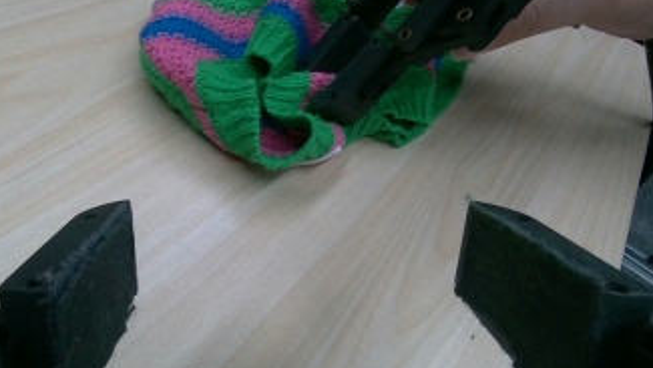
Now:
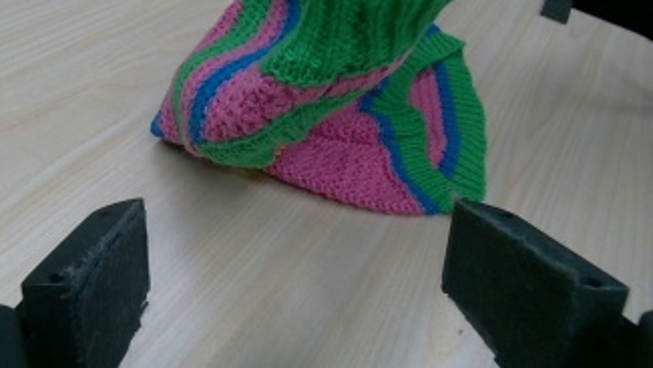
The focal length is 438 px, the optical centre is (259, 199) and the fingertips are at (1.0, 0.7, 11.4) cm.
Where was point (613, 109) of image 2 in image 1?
[606, 111]
